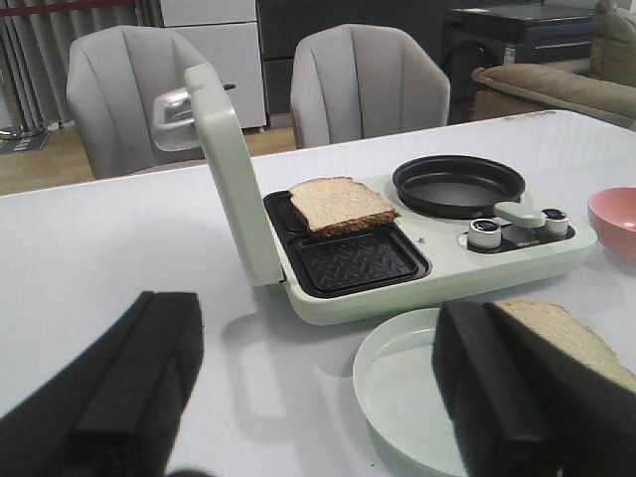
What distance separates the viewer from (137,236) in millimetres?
699

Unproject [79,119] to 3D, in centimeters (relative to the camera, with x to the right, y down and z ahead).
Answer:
(-72.3, -29.2, 148.2)

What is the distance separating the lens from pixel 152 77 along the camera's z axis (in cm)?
165.3

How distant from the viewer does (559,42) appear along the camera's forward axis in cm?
215.5

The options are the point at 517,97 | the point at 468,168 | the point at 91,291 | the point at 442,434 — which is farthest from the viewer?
the point at 517,97

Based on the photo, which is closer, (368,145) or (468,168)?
(468,168)

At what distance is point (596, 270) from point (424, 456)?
0.345m

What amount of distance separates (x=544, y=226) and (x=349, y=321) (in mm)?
244

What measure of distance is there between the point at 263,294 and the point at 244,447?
191 mm

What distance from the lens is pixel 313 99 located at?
4.518ft

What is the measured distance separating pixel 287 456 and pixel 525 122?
93.3 cm

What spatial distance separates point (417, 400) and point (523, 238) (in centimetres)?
22.3

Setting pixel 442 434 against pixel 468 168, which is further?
pixel 468 168

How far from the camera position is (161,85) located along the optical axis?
1660 mm

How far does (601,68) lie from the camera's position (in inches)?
73.55

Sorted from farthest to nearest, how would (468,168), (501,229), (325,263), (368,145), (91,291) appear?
(368,145) > (468,168) > (91,291) > (501,229) > (325,263)

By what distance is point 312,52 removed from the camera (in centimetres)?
140.0

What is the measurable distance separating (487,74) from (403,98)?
2.017ft

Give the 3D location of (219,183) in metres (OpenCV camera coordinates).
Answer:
(-0.075, -0.025, 0.365)

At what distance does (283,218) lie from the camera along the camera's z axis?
59.8 centimetres

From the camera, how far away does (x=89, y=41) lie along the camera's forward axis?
1.558 metres

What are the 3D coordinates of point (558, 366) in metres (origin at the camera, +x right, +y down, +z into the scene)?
(0.038, 0.024, 0.079)

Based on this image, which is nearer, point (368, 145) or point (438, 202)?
point (438, 202)
